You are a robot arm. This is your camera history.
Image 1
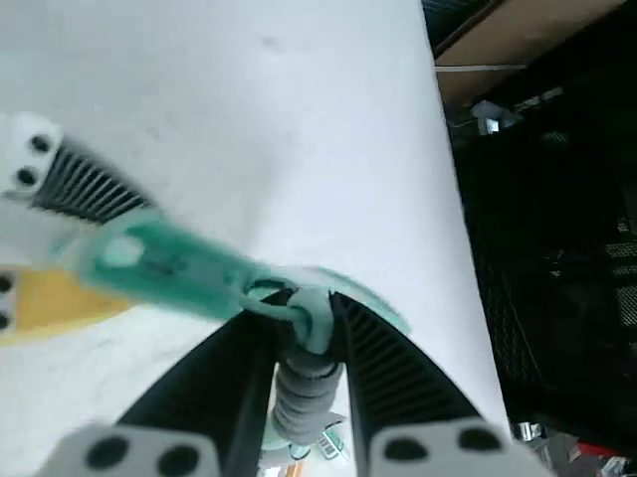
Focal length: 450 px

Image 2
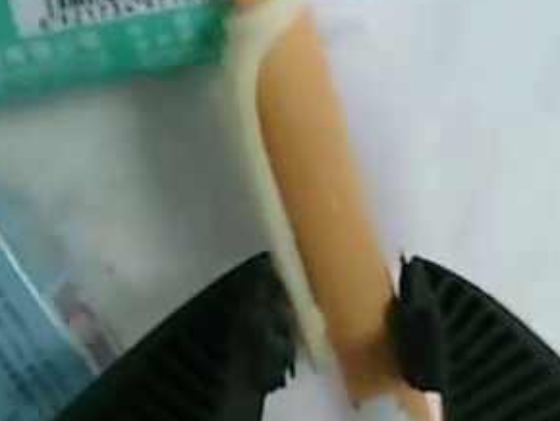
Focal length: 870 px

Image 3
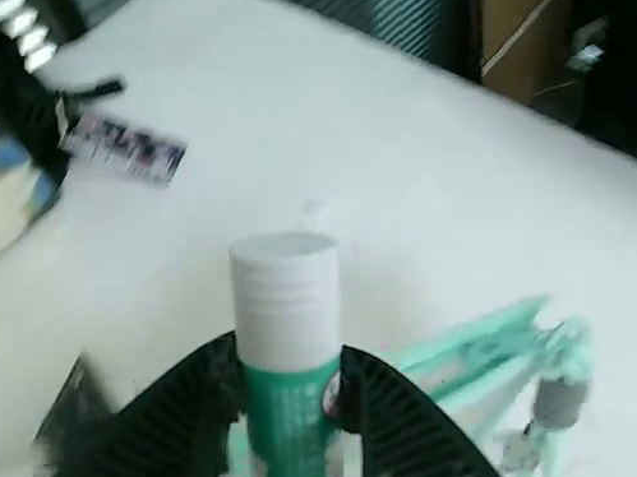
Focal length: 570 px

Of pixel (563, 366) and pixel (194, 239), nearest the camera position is pixel (563, 366).
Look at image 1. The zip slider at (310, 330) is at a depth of 4.8 inches.
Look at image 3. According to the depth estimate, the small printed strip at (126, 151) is 20.3 inches from the camera.
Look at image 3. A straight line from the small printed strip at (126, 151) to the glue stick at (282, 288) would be 17.3 inches long.
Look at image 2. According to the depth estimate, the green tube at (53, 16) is 4.8 inches from the camera.
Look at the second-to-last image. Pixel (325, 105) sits 4.8 inches from the camera.
